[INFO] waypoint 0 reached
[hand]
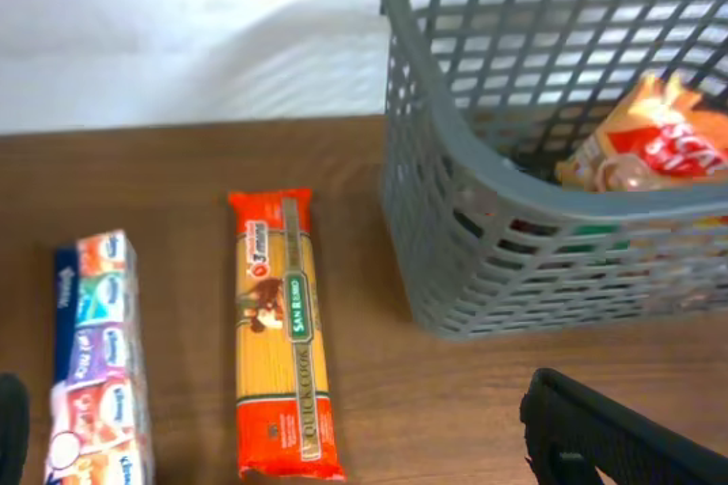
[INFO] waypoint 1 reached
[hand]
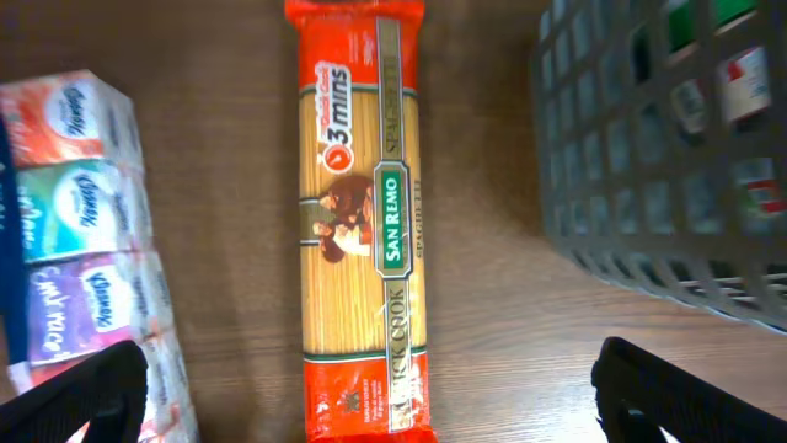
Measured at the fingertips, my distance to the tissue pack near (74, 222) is 221 millimetres.
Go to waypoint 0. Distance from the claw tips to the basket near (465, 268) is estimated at 248 millimetres.
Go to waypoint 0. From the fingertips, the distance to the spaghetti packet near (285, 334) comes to 339 millimetres.
